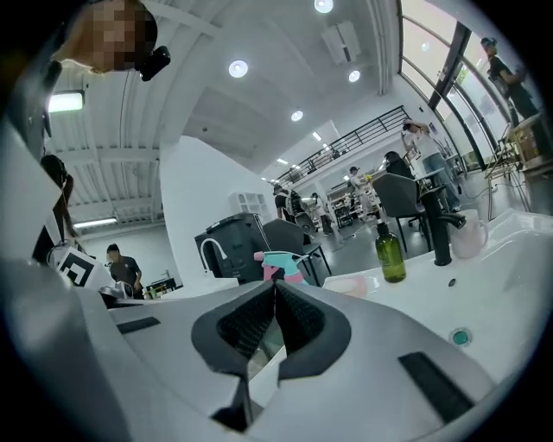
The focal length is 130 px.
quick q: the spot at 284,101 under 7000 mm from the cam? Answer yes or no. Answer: yes
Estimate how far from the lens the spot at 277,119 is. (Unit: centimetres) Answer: about 424.6 cm
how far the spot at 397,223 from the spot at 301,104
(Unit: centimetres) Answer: about 503.8 cm
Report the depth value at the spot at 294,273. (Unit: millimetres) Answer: about 210 mm
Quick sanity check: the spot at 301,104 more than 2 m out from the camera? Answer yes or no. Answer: yes
